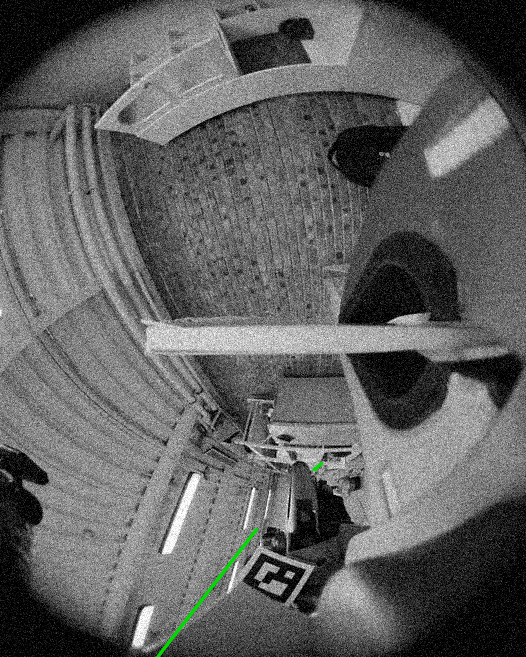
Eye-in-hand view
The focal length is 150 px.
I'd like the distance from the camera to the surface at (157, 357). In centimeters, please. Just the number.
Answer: 126
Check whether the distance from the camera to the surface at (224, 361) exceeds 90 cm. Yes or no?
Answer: yes
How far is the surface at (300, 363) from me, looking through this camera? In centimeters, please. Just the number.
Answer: 156
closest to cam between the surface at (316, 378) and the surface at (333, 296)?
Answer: surface at (333, 296)
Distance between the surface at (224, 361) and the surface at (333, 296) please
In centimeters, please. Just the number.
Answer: 134
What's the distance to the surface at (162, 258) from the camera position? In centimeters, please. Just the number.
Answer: 112
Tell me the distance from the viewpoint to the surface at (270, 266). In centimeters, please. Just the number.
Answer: 104
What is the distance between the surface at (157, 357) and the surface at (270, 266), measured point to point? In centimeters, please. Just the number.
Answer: 126
